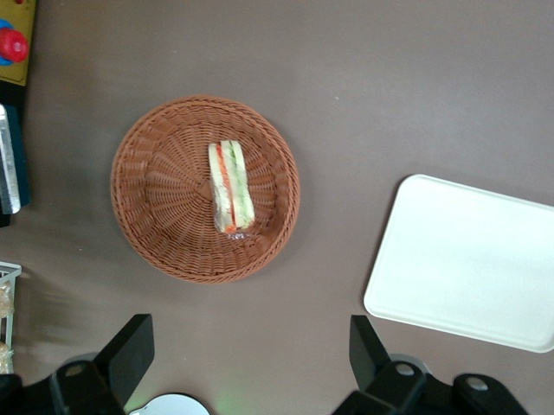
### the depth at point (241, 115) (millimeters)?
499 millimeters

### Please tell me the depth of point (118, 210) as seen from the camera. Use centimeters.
52.5 centimeters

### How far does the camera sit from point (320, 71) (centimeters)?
53.4 centimeters

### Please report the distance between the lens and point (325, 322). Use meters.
0.620 meters

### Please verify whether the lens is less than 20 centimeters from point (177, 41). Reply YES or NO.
NO

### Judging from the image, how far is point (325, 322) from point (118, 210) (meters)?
0.407 meters

